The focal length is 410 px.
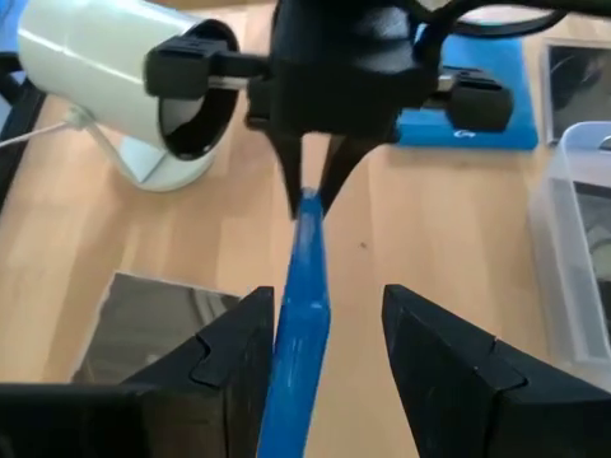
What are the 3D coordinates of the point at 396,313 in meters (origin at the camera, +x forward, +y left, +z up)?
(0.095, -0.021, -0.019)

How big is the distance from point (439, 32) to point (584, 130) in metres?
0.233

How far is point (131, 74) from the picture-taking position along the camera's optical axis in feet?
0.909

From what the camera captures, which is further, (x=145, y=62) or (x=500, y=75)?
(x=500, y=75)

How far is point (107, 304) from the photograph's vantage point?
0.351m

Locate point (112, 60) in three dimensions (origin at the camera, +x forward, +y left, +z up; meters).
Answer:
(0.279, 0.135, 0.118)

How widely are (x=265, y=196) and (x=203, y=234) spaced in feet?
0.231

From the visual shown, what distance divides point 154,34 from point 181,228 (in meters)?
0.174

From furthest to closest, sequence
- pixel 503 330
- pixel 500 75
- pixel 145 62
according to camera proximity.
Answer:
pixel 500 75
pixel 503 330
pixel 145 62

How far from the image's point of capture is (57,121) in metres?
0.453

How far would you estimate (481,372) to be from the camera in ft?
0.207

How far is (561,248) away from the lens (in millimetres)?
315

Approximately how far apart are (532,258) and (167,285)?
0.316m

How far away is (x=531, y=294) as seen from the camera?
0.347 metres

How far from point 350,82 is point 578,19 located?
47.9 centimetres

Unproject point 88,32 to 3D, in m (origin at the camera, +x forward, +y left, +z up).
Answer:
(0.282, 0.154, 0.139)

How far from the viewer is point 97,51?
281 millimetres

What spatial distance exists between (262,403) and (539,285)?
33.2 cm

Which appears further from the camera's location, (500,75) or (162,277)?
(500,75)

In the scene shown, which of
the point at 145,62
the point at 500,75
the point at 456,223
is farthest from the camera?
the point at 500,75

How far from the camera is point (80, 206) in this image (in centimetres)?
40.3

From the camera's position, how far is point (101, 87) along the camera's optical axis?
287 millimetres
